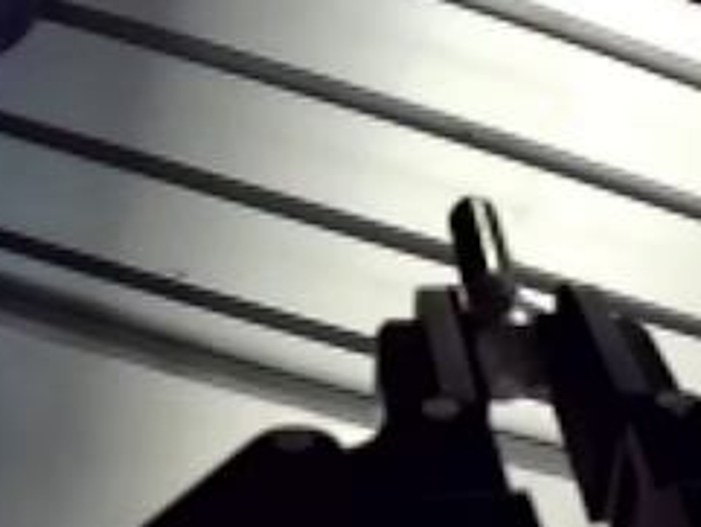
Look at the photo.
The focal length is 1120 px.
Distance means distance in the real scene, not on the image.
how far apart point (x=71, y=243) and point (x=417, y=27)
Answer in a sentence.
Measured point to point, point (x=71, y=243) and point (x=417, y=27) are 16.1 cm apart.
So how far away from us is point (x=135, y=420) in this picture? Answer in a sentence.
Relative to the camera, point (x=135, y=420) sits at a depth of 46.6 cm.
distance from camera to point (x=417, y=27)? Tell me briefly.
The camera sees point (x=417, y=27) at a depth of 39.3 cm.
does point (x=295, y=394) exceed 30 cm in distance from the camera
yes
